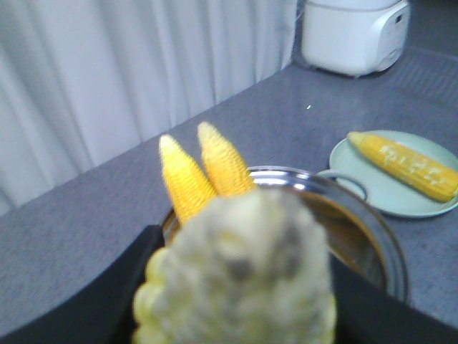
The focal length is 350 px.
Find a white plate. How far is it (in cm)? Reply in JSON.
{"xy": [391, 196], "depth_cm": 54.7}
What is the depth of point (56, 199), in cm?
61.1
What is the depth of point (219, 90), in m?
0.799
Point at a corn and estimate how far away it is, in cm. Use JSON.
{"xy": [434, 179], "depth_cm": 51.8}
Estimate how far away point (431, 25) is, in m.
1.062
